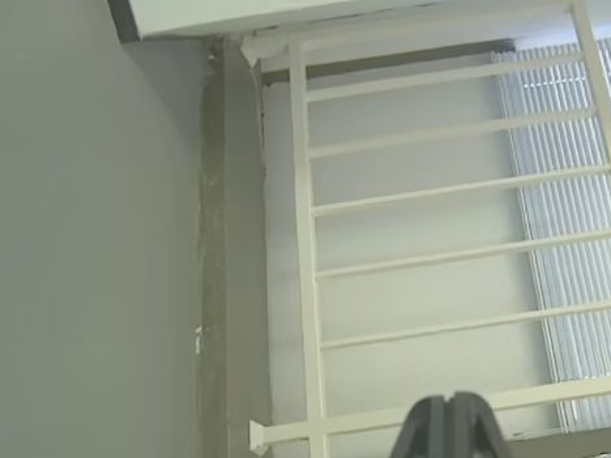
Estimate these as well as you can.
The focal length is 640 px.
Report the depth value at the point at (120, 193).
The distance between the lens and the point at (120, 193) is 1.2 meters.
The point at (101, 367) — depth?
In camera coordinates, the point at (101, 367) has a depth of 1.1 meters.
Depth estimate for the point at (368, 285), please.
In this image, the depth of the point at (368, 285) is roughly 1.3 meters.
